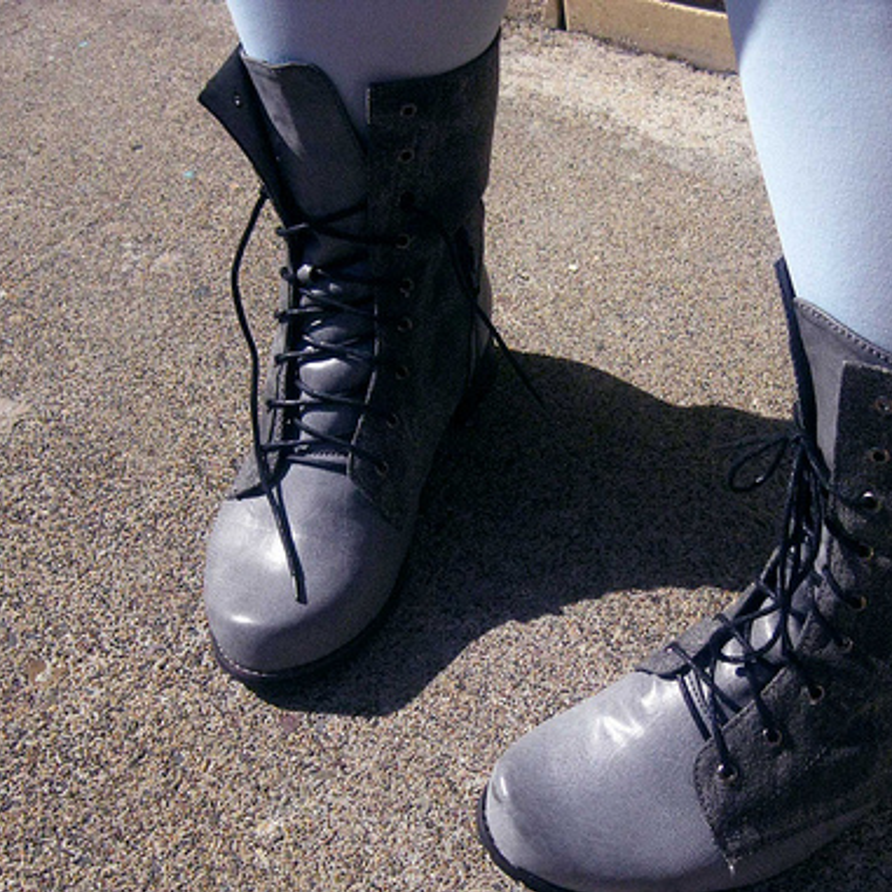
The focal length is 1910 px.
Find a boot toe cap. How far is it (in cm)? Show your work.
Pixel: (607, 799)
Opposite edges: (483, 818), (694, 790)
Apparent size = sqrt((694 - 483)**2 + (818 - 790)**2) = 213 px
Real size ~ 8.9 cm
Depth = focal length * real size / apparent size = 1910 * 8.9 / 213 = 79.8 cm
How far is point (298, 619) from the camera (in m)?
0.883
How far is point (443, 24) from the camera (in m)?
0.851
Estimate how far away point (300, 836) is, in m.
0.849
